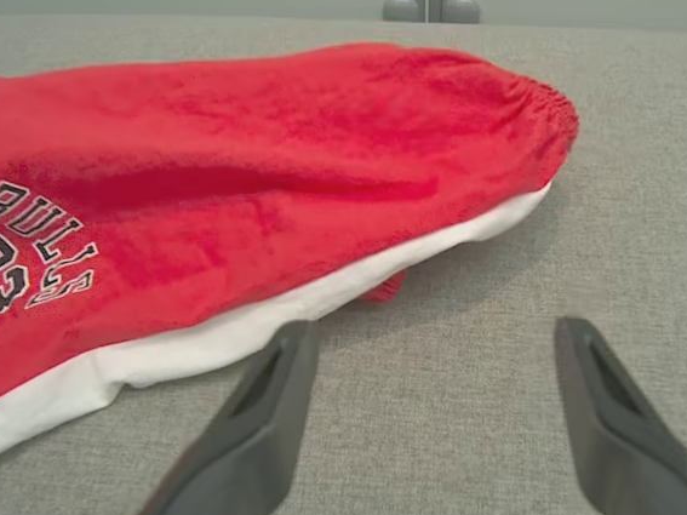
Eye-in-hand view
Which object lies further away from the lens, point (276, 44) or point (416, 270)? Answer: Point (276, 44)
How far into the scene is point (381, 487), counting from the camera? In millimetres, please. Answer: 196 millimeters
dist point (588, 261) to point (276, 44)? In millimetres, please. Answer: 243 millimeters
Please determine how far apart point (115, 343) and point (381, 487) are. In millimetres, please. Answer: 108 millimeters
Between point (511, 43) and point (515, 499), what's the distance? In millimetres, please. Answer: 285 millimeters
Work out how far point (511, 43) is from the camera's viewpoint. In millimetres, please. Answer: 370 millimeters
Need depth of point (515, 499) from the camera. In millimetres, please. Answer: 189 millimeters
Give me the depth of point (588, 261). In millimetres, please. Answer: 243 millimeters
